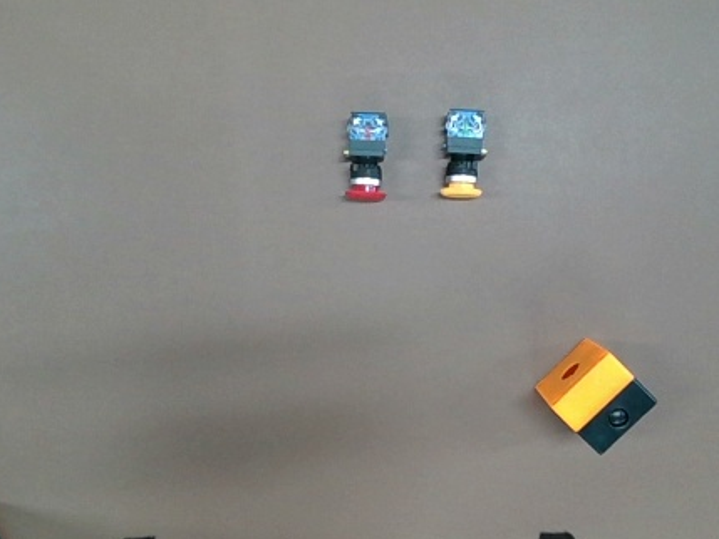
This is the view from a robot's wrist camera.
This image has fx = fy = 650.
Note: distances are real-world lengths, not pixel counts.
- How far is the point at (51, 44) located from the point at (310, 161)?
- Around 265 mm, point to point.
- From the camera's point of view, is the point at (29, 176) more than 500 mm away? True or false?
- true
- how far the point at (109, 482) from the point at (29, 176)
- roughly 316 mm
